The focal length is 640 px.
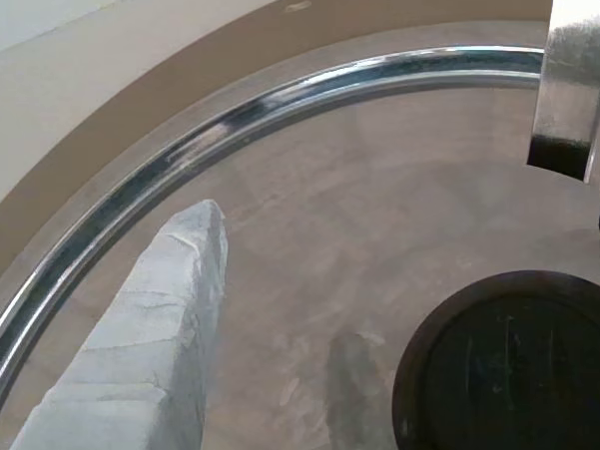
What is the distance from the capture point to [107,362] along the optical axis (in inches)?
3.41

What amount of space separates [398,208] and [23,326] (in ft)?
0.360

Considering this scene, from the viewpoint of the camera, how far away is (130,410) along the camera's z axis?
79 mm

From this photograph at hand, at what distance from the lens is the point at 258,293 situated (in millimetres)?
171

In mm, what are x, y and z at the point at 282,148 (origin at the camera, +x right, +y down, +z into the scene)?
(-5, -23, 193)

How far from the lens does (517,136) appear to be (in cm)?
16.8

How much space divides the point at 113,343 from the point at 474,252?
0.311 feet

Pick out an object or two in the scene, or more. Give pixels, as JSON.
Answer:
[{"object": "black knob", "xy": [534, 406]}]

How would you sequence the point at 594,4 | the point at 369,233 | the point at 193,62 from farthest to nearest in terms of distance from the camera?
1. the point at 193,62
2. the point at 369,233
3. the point at 594,4

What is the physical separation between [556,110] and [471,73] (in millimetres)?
43

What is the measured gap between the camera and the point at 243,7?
0.234 metres

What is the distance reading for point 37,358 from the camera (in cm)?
18.2

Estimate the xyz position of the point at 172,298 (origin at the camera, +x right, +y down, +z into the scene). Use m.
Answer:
(-0.019, 0.011, 0.098)

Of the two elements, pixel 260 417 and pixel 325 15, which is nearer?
pixel 260 417

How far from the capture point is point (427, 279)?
0.511ft

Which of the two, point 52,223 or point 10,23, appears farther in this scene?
point 10,23

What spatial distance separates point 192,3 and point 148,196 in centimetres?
8.6

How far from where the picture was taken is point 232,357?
16.4 centimetres
